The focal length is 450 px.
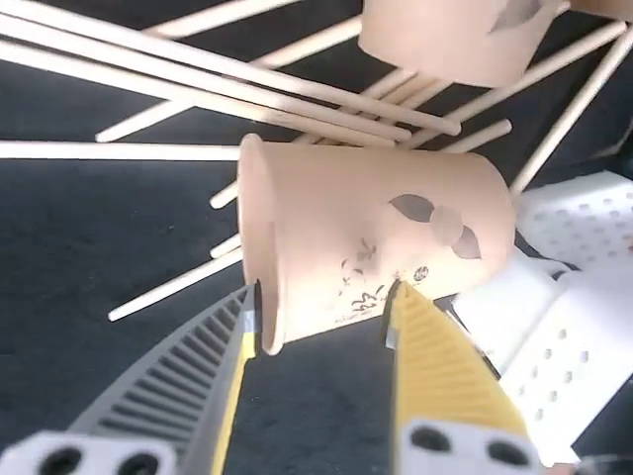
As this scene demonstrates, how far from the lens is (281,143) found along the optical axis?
157mm

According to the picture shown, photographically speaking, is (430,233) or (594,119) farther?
(594,119)

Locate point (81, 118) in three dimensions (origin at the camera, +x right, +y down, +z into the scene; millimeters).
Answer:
(-91, -46, 186)

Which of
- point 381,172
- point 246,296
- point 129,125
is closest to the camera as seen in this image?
point 246,296

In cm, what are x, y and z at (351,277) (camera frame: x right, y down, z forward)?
(1.5, 1.5, 14.6)

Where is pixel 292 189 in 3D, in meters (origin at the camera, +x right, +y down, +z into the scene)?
(-0.004, -0.013, 0.140)

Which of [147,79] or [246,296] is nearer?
[246,296]

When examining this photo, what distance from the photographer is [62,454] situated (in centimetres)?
7.0

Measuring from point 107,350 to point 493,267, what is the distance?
19.3cm

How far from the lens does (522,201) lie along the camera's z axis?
21.9 centimetres

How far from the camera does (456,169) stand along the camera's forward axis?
17.2cm

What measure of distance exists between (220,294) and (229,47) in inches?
4.54

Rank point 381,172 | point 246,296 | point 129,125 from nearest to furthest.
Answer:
1. point 246,296
2. point 381,172
3. point 129,125

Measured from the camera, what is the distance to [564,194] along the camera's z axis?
21.5 cm

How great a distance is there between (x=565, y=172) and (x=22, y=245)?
26.3 centimetres

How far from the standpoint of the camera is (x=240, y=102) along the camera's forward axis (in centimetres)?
18.6

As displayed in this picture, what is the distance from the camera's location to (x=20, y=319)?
8.90 inches

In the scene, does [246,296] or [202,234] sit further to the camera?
[202,234]

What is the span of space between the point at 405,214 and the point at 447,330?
0.053 metres

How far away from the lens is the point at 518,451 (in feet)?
0.242

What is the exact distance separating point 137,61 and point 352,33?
0.085 metres

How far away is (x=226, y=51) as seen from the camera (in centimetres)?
17.8

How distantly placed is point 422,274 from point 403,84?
82mm
